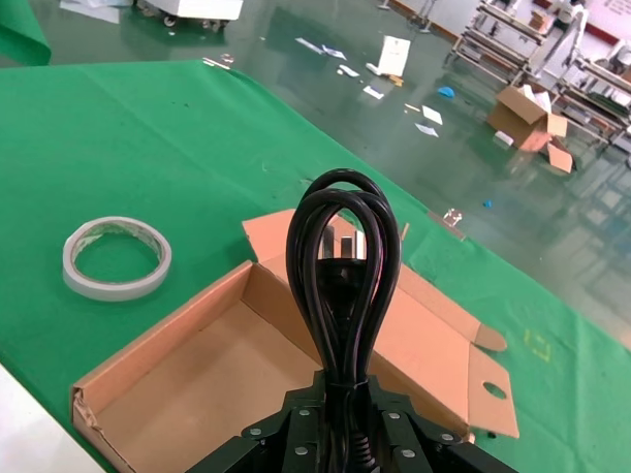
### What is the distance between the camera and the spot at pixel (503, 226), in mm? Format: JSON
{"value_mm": 2714}

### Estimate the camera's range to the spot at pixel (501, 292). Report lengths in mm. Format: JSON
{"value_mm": 598}

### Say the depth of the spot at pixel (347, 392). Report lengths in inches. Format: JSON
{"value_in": 5.3}

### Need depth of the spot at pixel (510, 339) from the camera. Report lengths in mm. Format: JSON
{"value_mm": 526}

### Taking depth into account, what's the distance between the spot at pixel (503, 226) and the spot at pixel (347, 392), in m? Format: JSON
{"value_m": 2.876}

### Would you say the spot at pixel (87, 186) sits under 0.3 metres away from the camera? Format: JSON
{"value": false}

